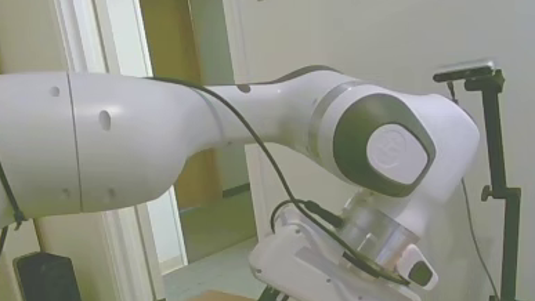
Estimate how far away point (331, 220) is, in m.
0.562
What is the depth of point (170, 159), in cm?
42.4
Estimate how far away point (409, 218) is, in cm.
54.3
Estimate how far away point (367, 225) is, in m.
0.544
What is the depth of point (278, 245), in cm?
54.3
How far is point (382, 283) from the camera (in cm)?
58.5
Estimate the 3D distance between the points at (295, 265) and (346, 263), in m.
0.056
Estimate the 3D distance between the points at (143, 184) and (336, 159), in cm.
17.4
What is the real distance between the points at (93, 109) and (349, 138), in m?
0.212
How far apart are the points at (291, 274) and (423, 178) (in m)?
0.162
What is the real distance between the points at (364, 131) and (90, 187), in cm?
23.0
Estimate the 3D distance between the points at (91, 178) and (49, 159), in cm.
3.1
